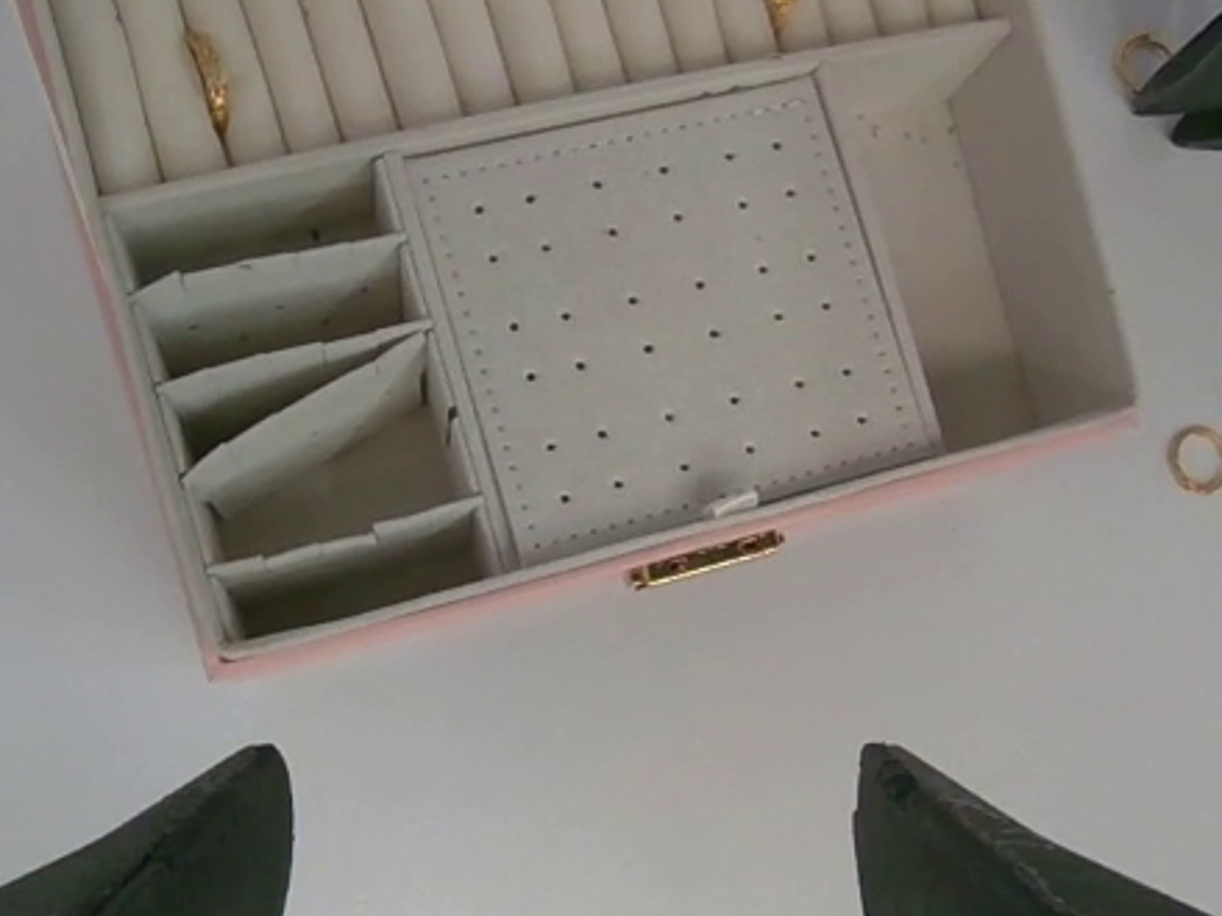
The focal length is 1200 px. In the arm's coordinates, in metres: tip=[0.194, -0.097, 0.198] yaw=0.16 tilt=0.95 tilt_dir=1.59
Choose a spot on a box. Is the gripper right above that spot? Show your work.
Box: pixel (546, 343)
Going straight down, the gripper lands at: (447, 737)
Offset right in the picture ≈ 0.016 m
Offset up in the picture ≈ 0.089 m
Picture right, in the arm's axes = (cos(yaw), sin(yaw)) = (cos(0.16), sin(0.16)) = (0.987, 0.159)
Picture up, in the arm's axes = (-sin(yaw), cos(yaw)) = (-0.159, 0.987)
Move = offset right × picture right + offset up × picture up = 0.016 × (0.987, 0.159) + 0.089 × (-0.159, 0.987) = (0.002, 0.090) m
Target = tip + move = (0.194, -0.097) + (0.002, 0.090) = (0.196, -0.007) m
Length of the move = √(0.002² + 0.090²) = 0.090 m
Lined up (within 0.02 m)? 0.090 ≥ 0.02, so no
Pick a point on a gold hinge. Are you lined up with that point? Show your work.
Gold hinge: pixel (752, 547)
Going straight down, the gripper lands at: (447, 737)
Offset right in the picture ≈ 0.065 m
Offset up in the picture ≈ 0.044 m
Picture right, in the arm's axes = (cos(yaw), sin(yaw)) = (cos(0.16), sin(0.16)) = (0.987, 0.159)
Picture up, in the arm's axes = (-sin(yaw), cos(yaw)) = (-0.159, 0.987)
Move = offset right × picture right + offset up × picture up = 0.065 × (0.987, 0.159) + 0.044 × (-0.159, 0.987) = (0.057, 0.054) m
Target = tip + move = (0.194, -0.097) + (0.057, 0.054) = (0.251, -0.043) m
Length of the move = √(0.057² + 0.054²) = 0.079 m
Lined up (within 0.02 m)? 0.079 ≥ 0.02, so no
